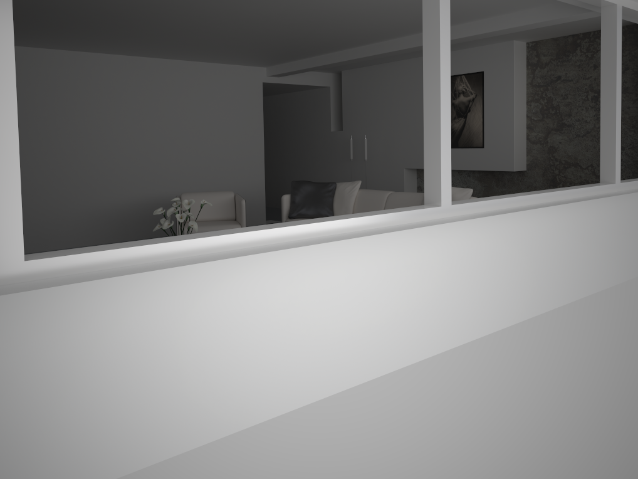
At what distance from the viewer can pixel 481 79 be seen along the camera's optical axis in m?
7.03

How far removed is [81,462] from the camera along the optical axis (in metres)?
2.12

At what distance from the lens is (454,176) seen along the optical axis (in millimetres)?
7946

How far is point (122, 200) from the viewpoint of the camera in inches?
292

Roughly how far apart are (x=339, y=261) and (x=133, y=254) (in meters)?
1.21

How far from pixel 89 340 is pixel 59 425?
301 mm

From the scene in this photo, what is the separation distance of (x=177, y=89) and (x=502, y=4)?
15.4 ft

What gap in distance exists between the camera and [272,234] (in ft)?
7.02

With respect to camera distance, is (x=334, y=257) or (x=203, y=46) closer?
(x=334, y=257)

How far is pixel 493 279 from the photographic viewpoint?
12.0 feet

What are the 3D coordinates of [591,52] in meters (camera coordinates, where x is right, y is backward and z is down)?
(3.15, -6.18, -2.15)

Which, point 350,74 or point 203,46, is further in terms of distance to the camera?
point 350,74

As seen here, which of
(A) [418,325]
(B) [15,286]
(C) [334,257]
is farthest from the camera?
(A) [418,325]

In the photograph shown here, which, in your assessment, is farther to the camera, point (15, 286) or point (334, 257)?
point (334, 257)

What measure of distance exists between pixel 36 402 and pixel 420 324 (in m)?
2.00

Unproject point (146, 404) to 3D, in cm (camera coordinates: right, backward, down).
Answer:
(-67, -225, 64)

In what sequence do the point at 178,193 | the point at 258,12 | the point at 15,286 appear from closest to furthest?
the point at 15,286 → the point at 258,12 → the point at 178,193

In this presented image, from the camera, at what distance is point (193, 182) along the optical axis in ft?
26.3

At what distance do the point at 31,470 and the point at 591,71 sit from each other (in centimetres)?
650

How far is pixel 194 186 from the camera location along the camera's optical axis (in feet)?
26.4

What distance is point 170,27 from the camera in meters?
5.54

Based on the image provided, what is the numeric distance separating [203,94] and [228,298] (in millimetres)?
6148

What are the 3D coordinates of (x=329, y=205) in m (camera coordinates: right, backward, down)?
(0.12, -6.56, -0.41)
